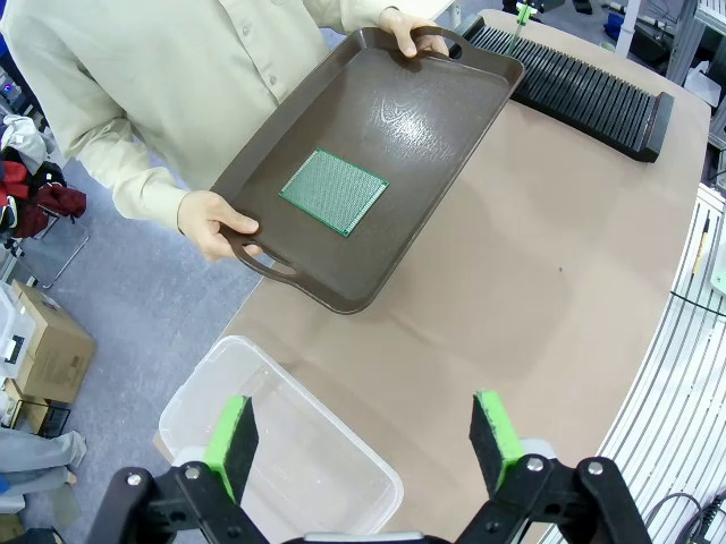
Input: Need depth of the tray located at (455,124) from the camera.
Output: The camera is 47.5 cm from the tray located at (455,124).
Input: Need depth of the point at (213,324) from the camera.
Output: The camera is 161.8 cm from the point at (213,324).
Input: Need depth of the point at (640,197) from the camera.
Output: The camera is 58.4 cm from the point at (640,197).
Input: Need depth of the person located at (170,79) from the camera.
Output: The camera is 45.4 cm from the person located at (170,79).
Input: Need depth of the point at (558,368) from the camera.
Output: The camera is 53.2 cm from the point at (558,368).
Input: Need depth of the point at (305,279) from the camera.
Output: The camera is 44.6 cm from the point at (305,279).
